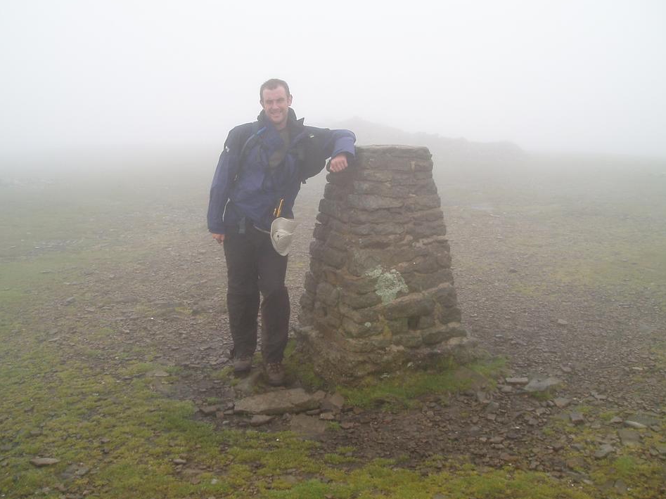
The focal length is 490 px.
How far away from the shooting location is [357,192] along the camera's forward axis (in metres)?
5.92

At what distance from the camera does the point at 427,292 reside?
6257mm

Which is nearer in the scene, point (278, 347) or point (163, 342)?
point (278, 347)

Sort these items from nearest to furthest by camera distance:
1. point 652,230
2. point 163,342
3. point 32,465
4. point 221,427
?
1. point 32,465
2. point 221,427
3. point 163,342
4. point 652,230

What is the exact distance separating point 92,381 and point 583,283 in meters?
8.95

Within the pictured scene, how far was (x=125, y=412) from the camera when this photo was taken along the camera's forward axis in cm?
544

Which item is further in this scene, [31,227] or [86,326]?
[31,227]

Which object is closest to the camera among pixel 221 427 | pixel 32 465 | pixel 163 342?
pixel 32 465

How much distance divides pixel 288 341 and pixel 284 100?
3370 millimetres

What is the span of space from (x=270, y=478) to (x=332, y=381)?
1784mm

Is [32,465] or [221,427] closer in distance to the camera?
[32,465]

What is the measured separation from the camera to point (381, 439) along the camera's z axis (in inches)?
199

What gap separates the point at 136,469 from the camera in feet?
14.5

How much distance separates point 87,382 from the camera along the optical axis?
6.10 m

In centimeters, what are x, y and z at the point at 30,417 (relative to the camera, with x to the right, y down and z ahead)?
(-324, 181, 524)

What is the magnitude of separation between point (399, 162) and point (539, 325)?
395 centimetres

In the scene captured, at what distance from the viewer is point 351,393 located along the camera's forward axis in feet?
18.9

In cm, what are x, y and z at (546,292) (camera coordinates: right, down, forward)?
(413, 82, 961)

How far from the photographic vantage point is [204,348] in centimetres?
738

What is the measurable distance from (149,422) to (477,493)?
3357 mm

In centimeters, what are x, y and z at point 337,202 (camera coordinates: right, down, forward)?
(5, -59, 625)

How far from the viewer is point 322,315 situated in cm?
643

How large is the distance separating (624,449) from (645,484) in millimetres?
542
